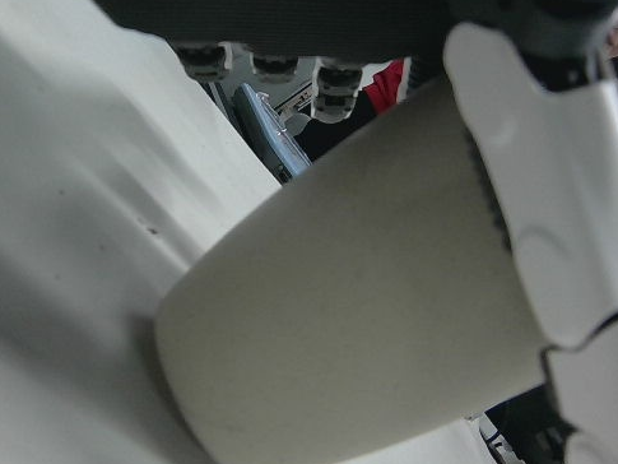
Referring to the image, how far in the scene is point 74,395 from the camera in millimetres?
115

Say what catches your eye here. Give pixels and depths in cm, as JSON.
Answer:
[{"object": "cup wall", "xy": [366, 321], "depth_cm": 11.2}]

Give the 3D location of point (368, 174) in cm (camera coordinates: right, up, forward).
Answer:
(1.1, 1.1, 11.1)

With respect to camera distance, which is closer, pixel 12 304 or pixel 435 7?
pixel 435 7

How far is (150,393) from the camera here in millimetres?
140

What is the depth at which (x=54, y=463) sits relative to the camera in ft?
0.328

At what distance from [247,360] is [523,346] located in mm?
53

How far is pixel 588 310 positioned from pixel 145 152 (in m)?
0.204

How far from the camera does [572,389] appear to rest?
0.272ft

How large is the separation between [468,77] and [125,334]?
104 millimetres

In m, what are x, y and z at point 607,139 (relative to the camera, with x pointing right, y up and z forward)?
(0.036, 0.011, 0.073)

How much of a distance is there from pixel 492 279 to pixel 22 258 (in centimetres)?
9.6

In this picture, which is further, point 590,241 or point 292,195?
point 292,195

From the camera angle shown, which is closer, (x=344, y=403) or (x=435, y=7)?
(x=435, y=7)

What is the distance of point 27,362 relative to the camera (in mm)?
108

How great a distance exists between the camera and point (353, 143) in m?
0.118

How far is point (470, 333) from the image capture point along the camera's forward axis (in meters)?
0.108

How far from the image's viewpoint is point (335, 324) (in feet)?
0.373
